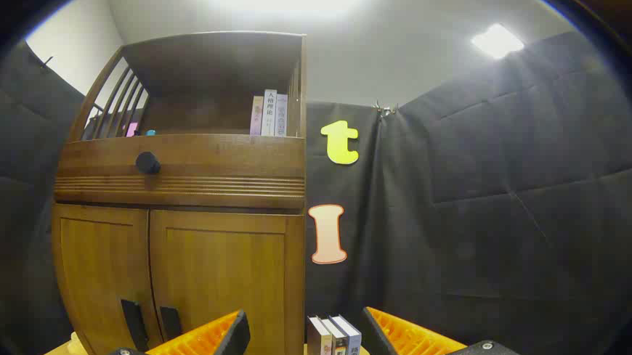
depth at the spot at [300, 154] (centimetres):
42.1
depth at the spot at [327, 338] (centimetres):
47.6
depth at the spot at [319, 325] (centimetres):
55.3
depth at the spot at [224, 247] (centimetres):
34.8
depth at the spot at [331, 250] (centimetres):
108.0
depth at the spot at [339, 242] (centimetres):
109.0
